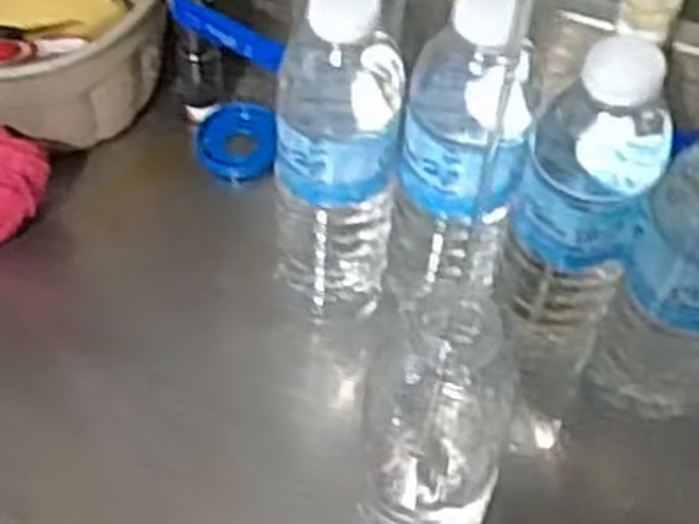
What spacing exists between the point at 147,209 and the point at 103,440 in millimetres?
158

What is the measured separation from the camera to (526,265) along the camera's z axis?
0.580 meters

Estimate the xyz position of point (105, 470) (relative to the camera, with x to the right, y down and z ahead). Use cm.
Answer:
(-15.2, 12.9, 67.9)

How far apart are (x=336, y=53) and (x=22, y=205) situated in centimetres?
23.5

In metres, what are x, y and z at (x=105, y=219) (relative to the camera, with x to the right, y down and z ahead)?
(-0.161, -0.028, 0.730)

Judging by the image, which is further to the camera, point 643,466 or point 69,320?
point 69,320

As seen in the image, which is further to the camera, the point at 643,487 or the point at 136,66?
the point at 136,66

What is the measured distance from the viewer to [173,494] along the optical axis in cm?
72.1

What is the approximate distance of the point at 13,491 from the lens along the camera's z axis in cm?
61.3

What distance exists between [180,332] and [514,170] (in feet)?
0.916

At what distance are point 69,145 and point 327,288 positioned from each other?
0.195m

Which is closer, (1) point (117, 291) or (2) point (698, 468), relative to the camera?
(2) point (698, 468)

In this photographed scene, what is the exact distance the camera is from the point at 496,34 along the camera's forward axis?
20.53 inches

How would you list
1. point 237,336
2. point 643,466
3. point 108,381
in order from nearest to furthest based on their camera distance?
point 643,466 < point 108,381 < point 237,336

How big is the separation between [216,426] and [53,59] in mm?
266

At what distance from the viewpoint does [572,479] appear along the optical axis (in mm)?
606

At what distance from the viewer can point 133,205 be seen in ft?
2.410

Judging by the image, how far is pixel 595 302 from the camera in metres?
0.609

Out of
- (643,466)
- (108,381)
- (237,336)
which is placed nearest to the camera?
(643,466)

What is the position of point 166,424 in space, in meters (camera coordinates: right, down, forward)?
(-0.119, 0.106, 0.721)

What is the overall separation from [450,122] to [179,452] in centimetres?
31.1

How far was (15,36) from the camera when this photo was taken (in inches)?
25.53

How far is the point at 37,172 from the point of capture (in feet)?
2.166
